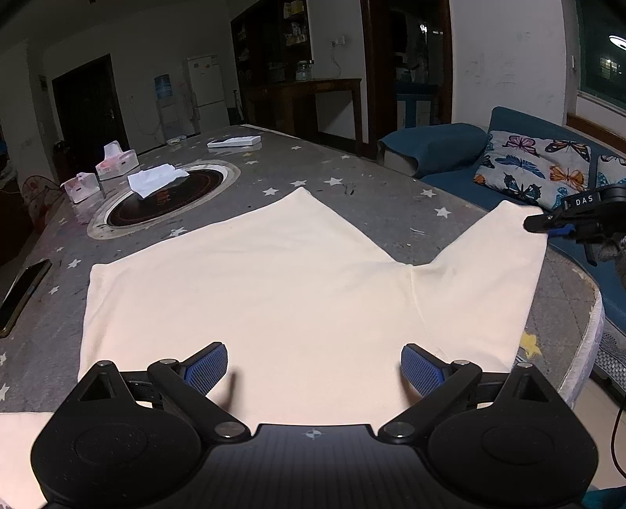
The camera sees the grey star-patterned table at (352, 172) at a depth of 435 mm.
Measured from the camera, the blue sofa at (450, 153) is 1170 mm away.
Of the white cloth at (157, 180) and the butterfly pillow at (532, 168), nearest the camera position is the white cloth.
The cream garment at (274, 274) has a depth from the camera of 246 mm.
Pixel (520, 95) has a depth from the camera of 1096 mm.
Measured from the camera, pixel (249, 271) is 253 mm away.
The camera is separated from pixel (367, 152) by 2491 mm.
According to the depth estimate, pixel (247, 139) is 655 mm from the camera.
